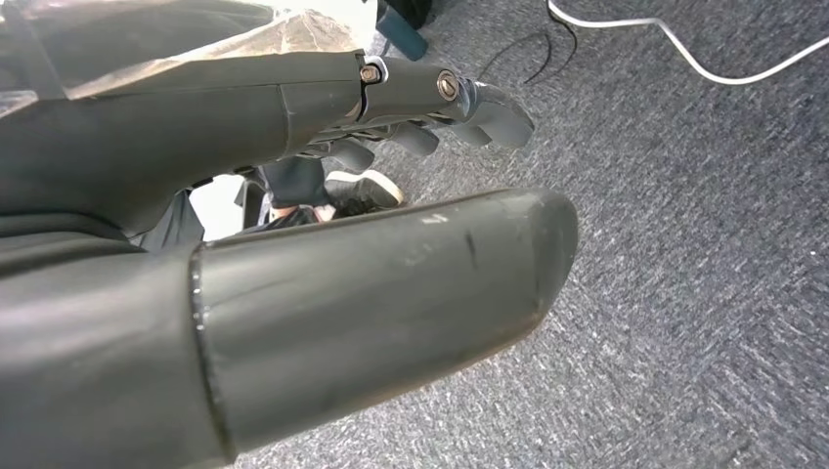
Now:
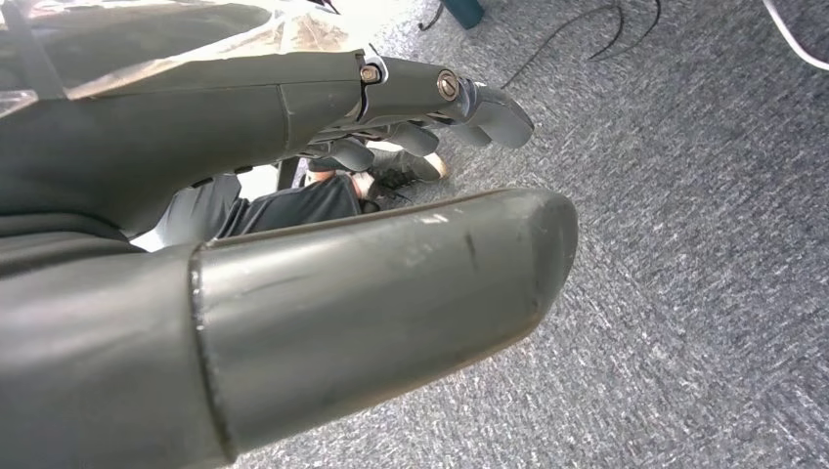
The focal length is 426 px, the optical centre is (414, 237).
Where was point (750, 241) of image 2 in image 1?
[675, 239]
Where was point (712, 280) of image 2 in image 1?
[647, 278]
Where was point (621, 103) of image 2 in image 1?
[555, 121]
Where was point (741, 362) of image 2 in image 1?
[678, 350]
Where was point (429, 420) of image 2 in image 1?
[408, 440]
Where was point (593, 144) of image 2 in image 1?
[535, 161]
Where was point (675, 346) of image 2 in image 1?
[621, 342]
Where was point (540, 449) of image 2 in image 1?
[512, 455]
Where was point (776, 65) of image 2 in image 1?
[681, 81]
